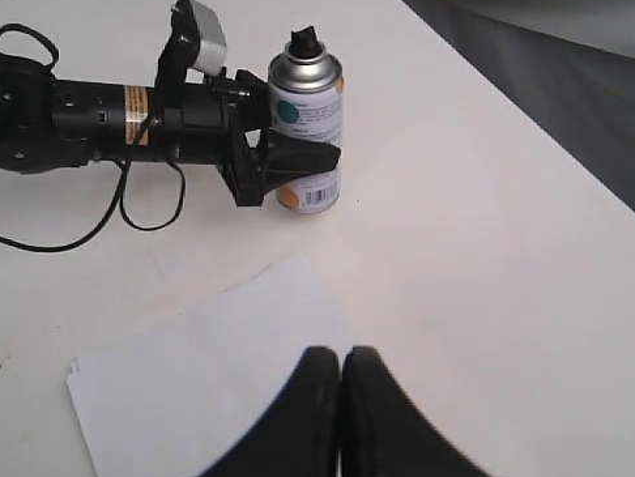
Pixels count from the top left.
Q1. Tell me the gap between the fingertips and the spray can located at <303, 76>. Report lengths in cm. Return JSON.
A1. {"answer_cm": 39.0}

